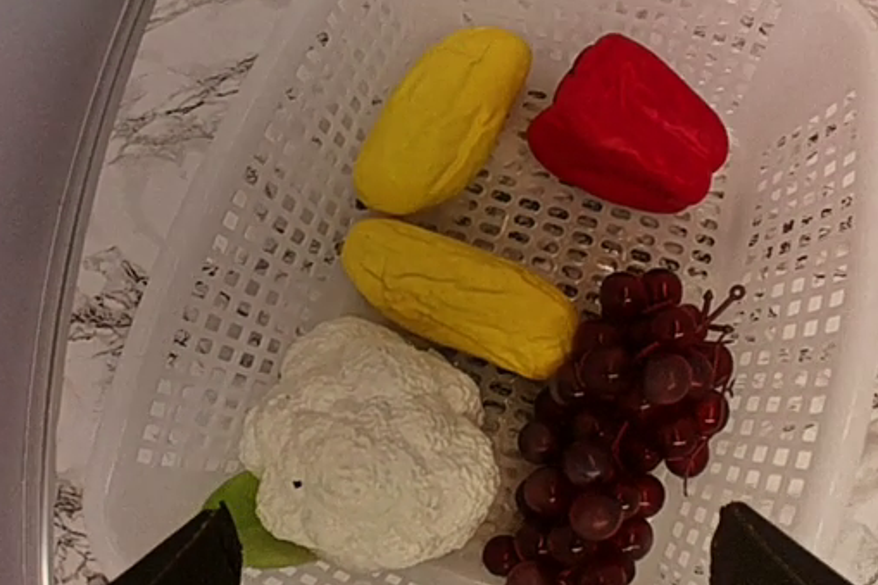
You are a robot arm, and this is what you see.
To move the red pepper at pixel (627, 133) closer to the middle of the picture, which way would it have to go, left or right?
left
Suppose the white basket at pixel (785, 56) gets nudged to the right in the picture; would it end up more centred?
no
